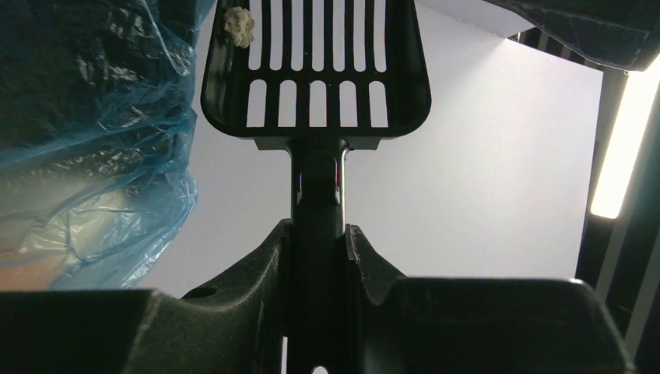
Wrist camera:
Looking at this photo, what's the depth of the spot at (229,145)? No need to be exact.
51cm or so.
What is the depth value of the spot at (303,324)? No need to be exact.
11cm from the camera.
Give me the depth of the spot at (428,298). No need to be exact.
Estimated at 3cm.
The spot at (616,83) further away than the spot at (526,270)? (yes/no)
yes
